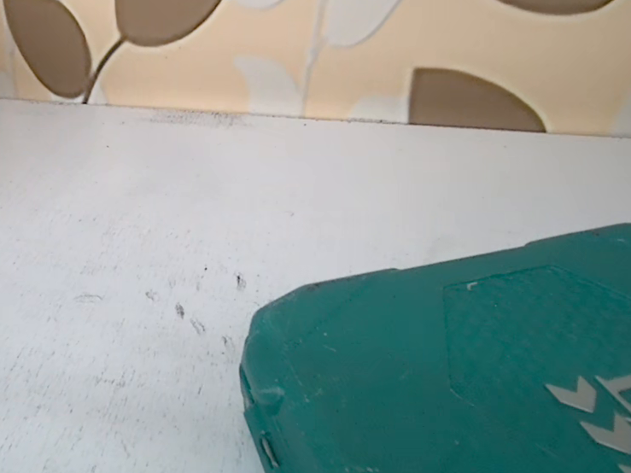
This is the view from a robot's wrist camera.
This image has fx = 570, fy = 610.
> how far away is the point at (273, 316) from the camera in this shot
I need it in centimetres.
21.4 centimetres
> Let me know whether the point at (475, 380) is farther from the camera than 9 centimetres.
Yes
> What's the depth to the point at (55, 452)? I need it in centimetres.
21.2 centimetres
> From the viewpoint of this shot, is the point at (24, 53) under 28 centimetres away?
No
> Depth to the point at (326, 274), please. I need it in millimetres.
322 millimetres
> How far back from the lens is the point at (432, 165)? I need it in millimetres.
420 millimetres
